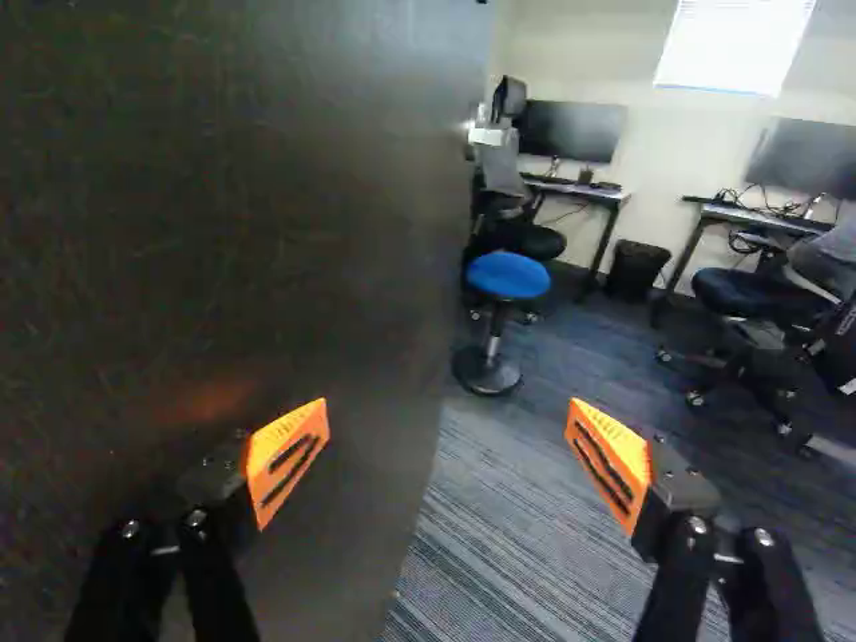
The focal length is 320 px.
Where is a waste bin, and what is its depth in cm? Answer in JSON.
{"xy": [637, 268], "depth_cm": 238.3}
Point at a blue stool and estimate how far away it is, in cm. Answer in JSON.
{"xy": [507, 276], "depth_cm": 120.2}
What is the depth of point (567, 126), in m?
2.34
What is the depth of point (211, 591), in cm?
8.4
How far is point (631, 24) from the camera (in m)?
2.03
